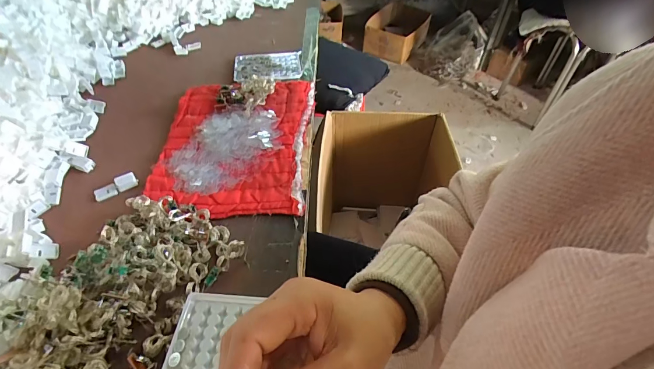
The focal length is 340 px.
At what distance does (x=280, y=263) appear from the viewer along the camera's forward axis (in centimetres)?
40.2

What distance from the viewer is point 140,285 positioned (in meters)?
0.360

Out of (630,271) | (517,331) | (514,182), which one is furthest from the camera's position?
(514,182)

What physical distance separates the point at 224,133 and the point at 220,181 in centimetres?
9.8

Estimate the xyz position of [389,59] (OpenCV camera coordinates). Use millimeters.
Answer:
(384, -769, 2125)

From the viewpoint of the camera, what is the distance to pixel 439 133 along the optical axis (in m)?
0.980

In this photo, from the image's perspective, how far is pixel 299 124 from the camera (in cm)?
56.8

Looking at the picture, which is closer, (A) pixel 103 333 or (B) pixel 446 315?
(B) pixel 446 315

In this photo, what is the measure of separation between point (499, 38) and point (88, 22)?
192.4cm

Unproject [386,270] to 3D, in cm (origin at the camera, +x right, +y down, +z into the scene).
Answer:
(4.7, 6.7, 26.9)

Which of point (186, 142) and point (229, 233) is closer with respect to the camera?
point (229, 233)

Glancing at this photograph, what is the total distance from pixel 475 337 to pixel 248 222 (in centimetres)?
31.0

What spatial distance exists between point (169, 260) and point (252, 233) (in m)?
0.100

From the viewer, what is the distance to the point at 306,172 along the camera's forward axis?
0.505 meters

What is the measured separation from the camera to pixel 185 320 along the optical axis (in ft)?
1.104

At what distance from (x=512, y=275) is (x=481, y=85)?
1.966 m

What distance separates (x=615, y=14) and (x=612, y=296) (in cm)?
184.7

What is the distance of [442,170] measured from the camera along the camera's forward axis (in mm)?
1111

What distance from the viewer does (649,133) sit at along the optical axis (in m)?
0.177

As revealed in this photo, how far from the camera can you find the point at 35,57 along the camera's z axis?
57.8 centimetres

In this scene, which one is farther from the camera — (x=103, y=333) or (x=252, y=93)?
(x=252, y=93)

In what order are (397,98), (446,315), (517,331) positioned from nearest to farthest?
(517,331), (446,315), (397,98)

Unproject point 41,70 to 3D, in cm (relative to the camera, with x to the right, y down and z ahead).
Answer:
(-48.8, -19.3, 58.7)
